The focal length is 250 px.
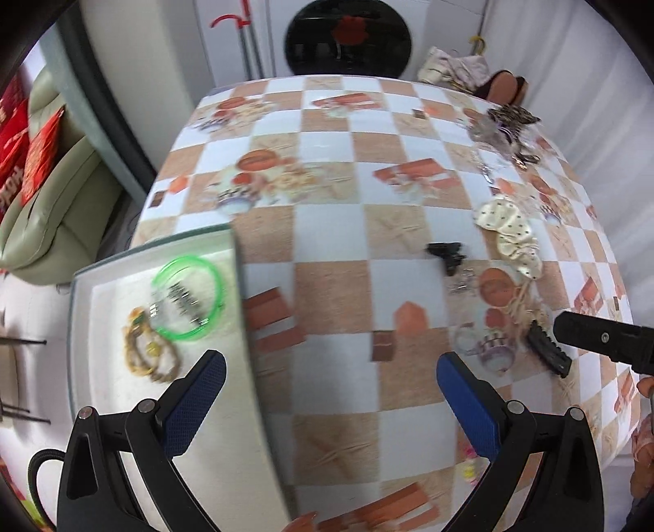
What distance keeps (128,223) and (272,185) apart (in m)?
1.109

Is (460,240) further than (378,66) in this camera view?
No

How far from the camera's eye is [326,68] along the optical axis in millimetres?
727

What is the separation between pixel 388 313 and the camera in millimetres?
204

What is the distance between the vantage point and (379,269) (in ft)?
0.717

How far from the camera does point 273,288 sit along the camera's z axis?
210 millimetres

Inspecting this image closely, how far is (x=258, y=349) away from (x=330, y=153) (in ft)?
0.750

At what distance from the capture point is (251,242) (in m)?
0.227

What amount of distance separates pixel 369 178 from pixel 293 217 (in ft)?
0.315

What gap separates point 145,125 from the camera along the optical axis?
58.4 centimetres

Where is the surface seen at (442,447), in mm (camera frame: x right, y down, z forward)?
(92, 138, 160)

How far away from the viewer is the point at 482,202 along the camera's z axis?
256 millimetres

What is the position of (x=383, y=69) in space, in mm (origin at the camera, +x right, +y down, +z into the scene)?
(216, -846, 739)

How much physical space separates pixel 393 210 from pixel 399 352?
13.9 cm

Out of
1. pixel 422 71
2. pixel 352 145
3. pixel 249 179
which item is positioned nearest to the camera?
pixel 249 179

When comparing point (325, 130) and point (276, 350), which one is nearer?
point (276, 350)

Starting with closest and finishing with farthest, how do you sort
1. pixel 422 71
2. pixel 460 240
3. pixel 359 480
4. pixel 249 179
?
pixel 359 480 → pixel 460 240 → pixel 249 179 → pixel 422 71

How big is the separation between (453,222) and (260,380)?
0.790 ft

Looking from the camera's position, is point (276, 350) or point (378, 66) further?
point (378, 66)

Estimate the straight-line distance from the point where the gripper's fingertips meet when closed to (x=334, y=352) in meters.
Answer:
0.065

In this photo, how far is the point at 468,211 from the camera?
249 millimetres

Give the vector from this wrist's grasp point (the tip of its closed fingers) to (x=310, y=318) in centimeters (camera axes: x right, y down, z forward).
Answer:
(-1.6, -0.4, 7.1)

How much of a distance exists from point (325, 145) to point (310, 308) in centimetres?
20.3

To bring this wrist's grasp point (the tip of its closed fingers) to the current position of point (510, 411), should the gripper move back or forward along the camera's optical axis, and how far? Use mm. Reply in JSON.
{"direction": "back", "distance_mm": 71}

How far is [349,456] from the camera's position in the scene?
15.9 cm

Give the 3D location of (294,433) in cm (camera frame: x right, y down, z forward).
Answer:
(-2.7, 11.7, 16.6)

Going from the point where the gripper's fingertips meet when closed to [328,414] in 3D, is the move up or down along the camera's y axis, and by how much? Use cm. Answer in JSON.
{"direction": "down", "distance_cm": 6.8}
